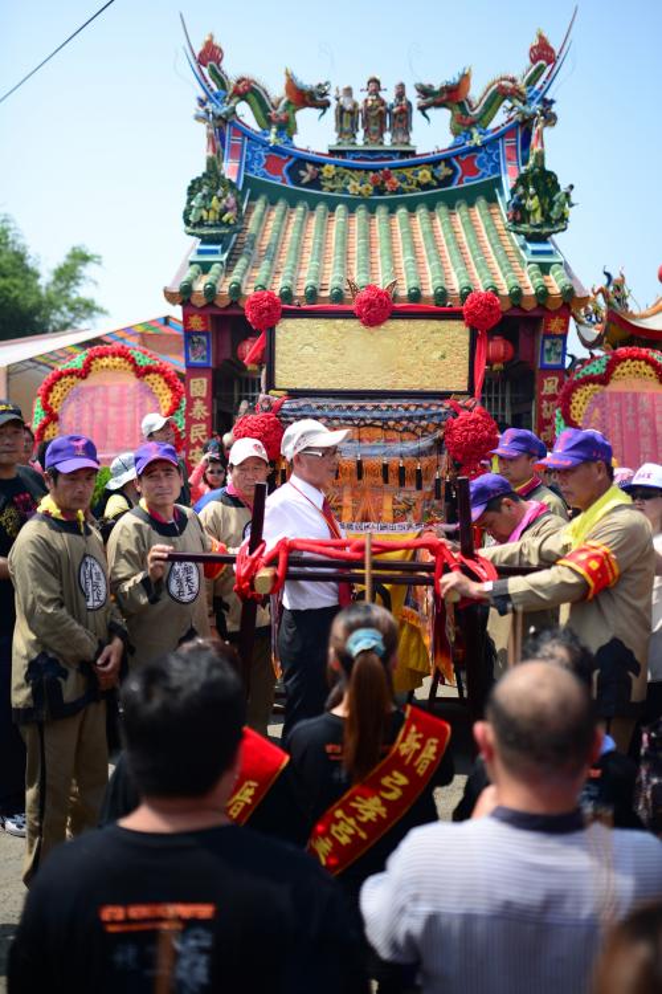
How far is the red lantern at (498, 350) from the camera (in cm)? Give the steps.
Endpoints: (498, 335), (498, 369)
Physical size ≈ 33.2 cm
Apparent size = 369 − 335 = 34 px
Focal length ≈ 910 px
Distance from the camera = focal length × physical size ÷ apparent size = 910 × 33.2 ÷ 34 = 888.6 cm
